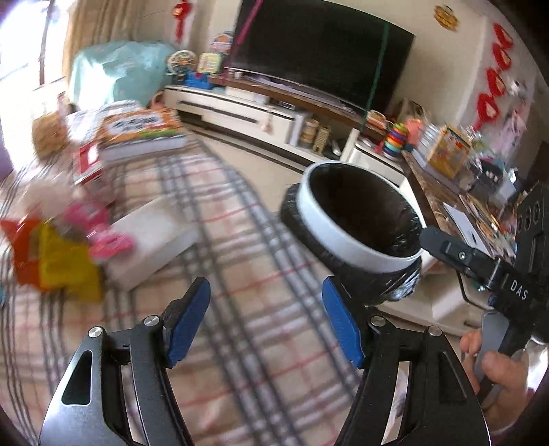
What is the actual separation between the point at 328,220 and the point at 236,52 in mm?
1608

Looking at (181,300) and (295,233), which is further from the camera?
(295,233)

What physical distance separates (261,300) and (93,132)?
1.527ft

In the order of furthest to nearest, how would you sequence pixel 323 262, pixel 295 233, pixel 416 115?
pixel 416 115, pixel 295 233, pixel 323 262

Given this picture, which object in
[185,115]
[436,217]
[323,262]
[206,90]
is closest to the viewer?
[323,262]

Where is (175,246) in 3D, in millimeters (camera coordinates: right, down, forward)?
(-72, 17, 161)

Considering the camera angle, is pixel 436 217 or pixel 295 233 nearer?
pixel 295 233

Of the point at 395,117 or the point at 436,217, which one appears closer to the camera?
the point at 436,217

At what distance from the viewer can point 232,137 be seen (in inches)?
56.73

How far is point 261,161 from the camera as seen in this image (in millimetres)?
1312

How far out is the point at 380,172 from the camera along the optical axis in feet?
3.669

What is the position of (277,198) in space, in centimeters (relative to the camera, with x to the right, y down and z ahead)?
(6.6, -13.9, 108.0)

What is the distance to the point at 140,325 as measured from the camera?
66mm

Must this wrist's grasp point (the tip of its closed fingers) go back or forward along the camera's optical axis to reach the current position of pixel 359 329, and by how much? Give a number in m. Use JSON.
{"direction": "back", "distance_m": 0.062}

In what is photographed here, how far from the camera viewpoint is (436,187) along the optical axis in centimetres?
60.0

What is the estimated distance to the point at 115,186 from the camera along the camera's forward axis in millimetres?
202

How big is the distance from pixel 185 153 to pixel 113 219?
0.145 meters

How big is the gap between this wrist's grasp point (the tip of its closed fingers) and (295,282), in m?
0.056

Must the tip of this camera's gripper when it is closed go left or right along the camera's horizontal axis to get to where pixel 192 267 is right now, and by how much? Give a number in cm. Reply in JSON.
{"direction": "left", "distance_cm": 6.1}

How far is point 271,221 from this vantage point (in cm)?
20.8

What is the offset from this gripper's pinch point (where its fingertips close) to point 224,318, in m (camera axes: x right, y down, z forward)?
(-0.030, 0.036, 0.017)

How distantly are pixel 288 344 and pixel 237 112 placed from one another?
145.5cm

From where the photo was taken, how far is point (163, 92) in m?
1.387

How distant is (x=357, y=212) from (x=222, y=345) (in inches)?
12.74

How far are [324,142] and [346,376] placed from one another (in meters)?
1.346

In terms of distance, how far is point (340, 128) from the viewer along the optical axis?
1308 mm

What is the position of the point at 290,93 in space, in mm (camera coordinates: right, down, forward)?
(169, -841, 1153)
